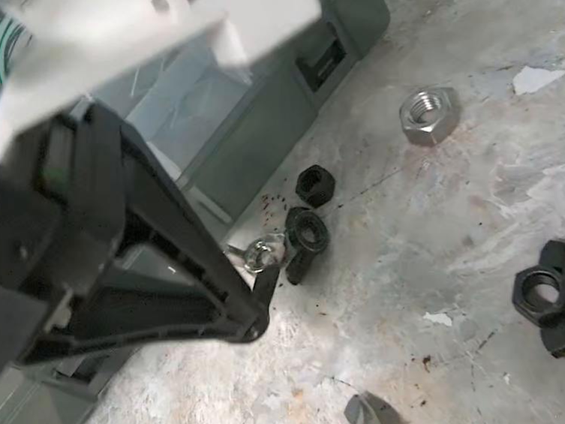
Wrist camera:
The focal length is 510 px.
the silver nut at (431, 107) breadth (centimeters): 2.7
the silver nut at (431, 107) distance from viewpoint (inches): 9.7
